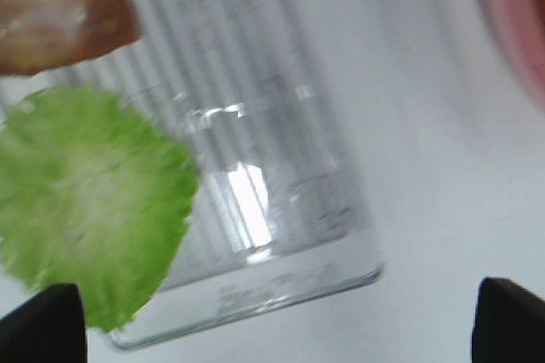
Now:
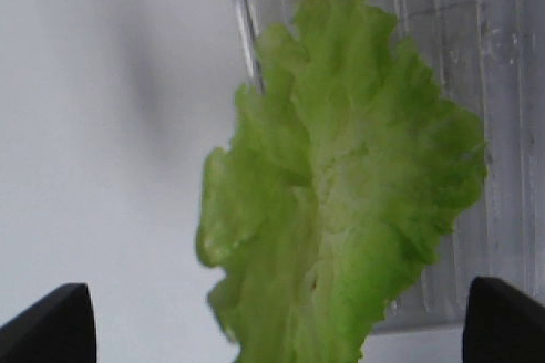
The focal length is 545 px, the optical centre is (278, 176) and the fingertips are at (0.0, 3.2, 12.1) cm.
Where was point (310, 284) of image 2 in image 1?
[77, 236]
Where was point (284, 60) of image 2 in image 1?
[32, 119]
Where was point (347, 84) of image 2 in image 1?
[93, 132]
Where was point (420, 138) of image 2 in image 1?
[154, 160]
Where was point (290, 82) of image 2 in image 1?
[39, 129]
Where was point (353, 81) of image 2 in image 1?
[97, 130]
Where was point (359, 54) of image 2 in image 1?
[97, 116]
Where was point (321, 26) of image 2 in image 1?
[63, 101]
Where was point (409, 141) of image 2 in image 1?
[147, 161]
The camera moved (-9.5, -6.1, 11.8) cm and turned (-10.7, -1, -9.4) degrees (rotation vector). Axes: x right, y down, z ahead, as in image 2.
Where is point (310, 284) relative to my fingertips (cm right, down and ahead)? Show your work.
In image 1: (77, 236)
Lens distortion: small
With the camera's turn undone = (77, 236) rotated by (10.7, 1, 9.4) degrees = (89, 102)
Shift in x = 89 - 310 = -221 px
Pixels from centre = 89 - 278 = -189 px
Depth = (focal length × move right - pixels from centre × move ahead) / shift = (545 × (-9.5) - (-189) × 11.8) / (-221) = (-5177.5 - (-2230.2)) / (-221) = -2947.3 / (-221) = 13.3 cm
Right of the camera = (x - centre x) × depth / focal length = (310 - 278) × 13.3 / 545 = 0.8 cm
Down from the camera = (y - centre y) × depth / focal length = (284 - 176) × 13.3 / 545 = 2.6 cm
From the fingertips = (right, down, depth) - fingertips = (0.8, 2.6, 13.3) - (0.0, 3.2, 12.1) = (0.8, -0.6, 1.2) cm
Is that point where the fingertips would close? maybe
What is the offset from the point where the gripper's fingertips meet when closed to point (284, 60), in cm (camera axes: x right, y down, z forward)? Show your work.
In image 1: (32, 119)
Lens distortion: small
With the camera's turn undone = (32, 119) rotated by (10.7, 1, 9.4) degrees = (54, -27)
Shift in x = 54 - 284 = -230 px
Pixels from centre = 54 - 278 = -224 px
Depth = (focal length × move right - pixels from centre × move ahead) / shift = (545 × (-9.5) - (-224) × 11.8) / (-230) = (-5177.5 - (-2643.2)) / (-230) = -2534.3 / (-230) = 11.0 cm
Right of the camera = (x - centre x) × depth / focal length = (284 - 278) × 11.0 / 545 = 0.1 cm
Down from the camera = (y - centre y) × depth / focal length = (60 - 176) × 11.0 / 545 = -2.3 cm
From the fingertips = (right, down, depth) - fingertips = (0.1, -2.3, 11.0) - (0.0, 3.2, 12.1) = (0.1, -5.5, -1.1) cm
Is that point where the fingertips would close? no
